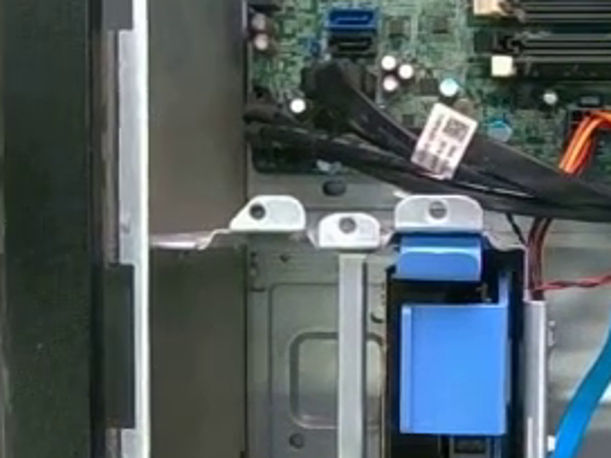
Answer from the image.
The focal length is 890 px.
pixel (228, 194) observed depth: 302 millimeters
measured depth of the disk near (452, 373): 176 millimeters
measured depth of pixel (385, 407): 184 millimeters
the disk near (452, 373) to pixel (558, 241) straight line: 152 millimeters
true distance pixel (252, 93) to pixel (299, 178): 35 millimeters
range to pixel (558, 241): 312 millimeters
distance camera to pixel (322, 12): 323 millimeters
